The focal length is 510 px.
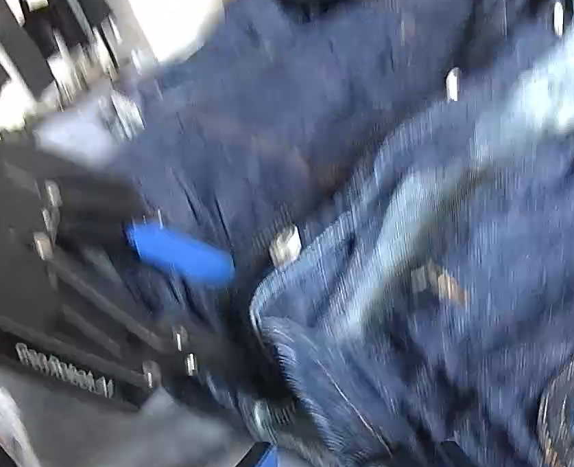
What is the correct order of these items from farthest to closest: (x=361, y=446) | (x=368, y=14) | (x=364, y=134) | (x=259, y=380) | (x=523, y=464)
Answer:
(x=368, y=14) → (x=364, y=134) → (x=259, y=380) → (x=361, y=446) → (x=523, y=464)

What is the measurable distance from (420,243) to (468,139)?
8.6 centimetres

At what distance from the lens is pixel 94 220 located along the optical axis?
23.0 cm

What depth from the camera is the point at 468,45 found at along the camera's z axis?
385mm

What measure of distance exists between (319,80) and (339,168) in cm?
10.8

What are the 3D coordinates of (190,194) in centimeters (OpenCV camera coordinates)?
(-6.3, -2.7, 33.3)

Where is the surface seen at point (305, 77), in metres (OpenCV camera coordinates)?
(0.012, -0.124, 0.394)

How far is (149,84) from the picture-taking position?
518 mm

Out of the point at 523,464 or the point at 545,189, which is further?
the point at 545,189

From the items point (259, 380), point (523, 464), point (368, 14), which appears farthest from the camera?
point (368, 14)

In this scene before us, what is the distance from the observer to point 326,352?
210 millimetres

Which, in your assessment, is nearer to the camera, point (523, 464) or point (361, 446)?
point (523, 464)

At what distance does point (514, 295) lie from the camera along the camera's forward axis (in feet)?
0.663

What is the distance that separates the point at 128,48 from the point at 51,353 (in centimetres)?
207.8

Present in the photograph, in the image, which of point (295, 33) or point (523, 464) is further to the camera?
point (295, 33)

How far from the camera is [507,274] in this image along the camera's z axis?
21.0 centimetres

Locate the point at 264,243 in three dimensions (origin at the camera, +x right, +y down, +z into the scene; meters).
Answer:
(-0.013, 0.005, 0.286)

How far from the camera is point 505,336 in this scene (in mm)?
191

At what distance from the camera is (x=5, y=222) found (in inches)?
7.26

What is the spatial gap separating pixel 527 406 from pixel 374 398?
0.061 meters

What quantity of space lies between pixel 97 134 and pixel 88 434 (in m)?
0.395

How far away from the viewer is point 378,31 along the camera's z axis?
0.420m

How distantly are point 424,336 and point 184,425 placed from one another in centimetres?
11.6
